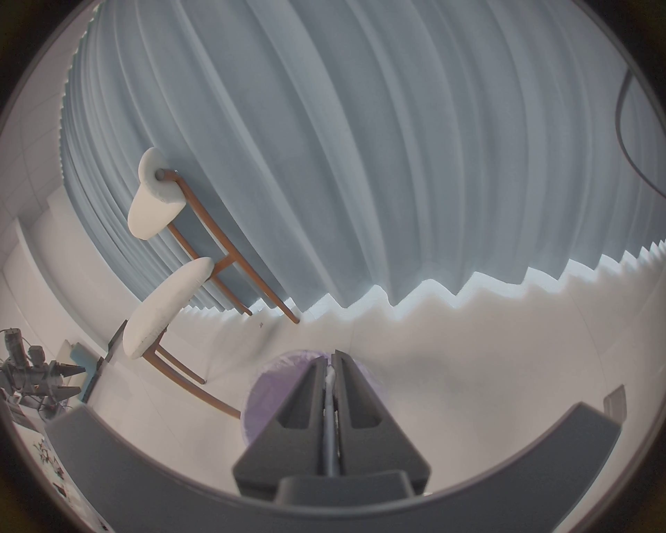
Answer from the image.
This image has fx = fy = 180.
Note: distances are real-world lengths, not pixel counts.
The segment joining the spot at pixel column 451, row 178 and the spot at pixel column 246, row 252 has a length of 26.2 inches.
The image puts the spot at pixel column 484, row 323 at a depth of 17.2 inches.
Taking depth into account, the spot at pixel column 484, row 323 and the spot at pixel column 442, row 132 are 20.8 inches apart.
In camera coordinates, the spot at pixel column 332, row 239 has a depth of 20.6 inches.
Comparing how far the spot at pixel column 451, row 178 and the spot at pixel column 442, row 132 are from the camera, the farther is the spot at pixel column 451, row 178.
